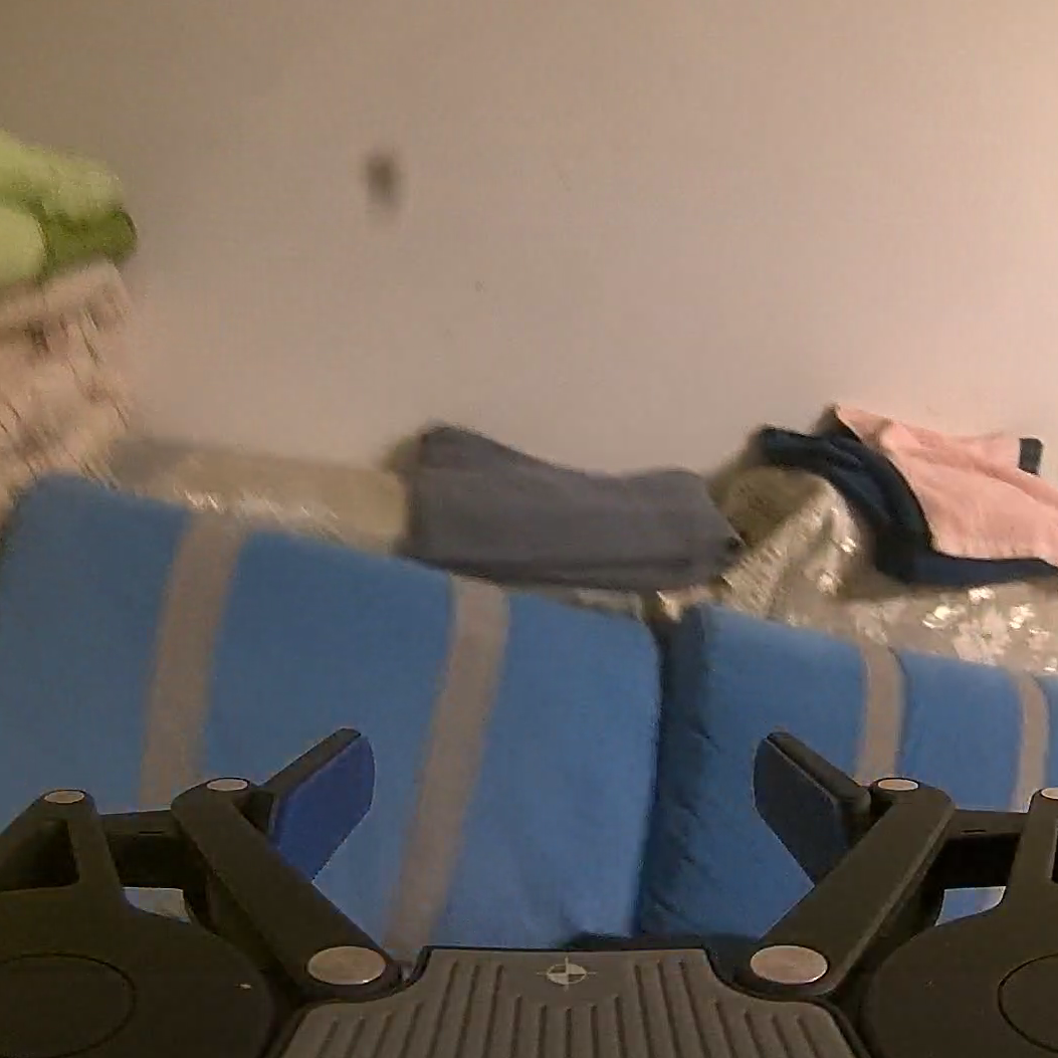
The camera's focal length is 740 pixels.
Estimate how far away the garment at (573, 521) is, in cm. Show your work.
Physical size ≈ 30.5 cm
Opposite edges: (410, 491), (731, 551)
Size in pixels = √((731 - 410)² + (551 - 491)²) = 327 px
Distance from the camera = focal length × physical size / size in pixels = 740 × 30.5 / 327 = 69.0 cm
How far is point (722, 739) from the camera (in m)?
0.593
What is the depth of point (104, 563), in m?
0.448
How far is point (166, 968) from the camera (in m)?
0.054
